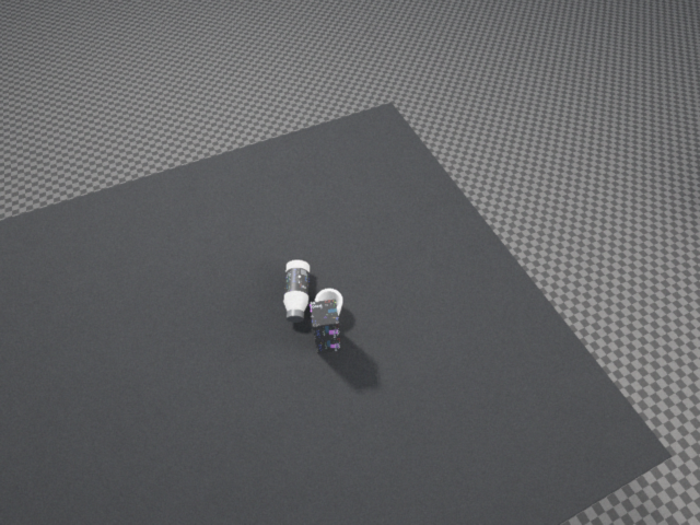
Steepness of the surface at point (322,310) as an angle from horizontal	0 degrees
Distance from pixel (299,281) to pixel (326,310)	5.2 inches
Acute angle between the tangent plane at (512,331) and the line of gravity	90 degrees
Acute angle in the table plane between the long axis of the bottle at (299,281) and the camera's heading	1 degree
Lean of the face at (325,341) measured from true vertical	0 degrees
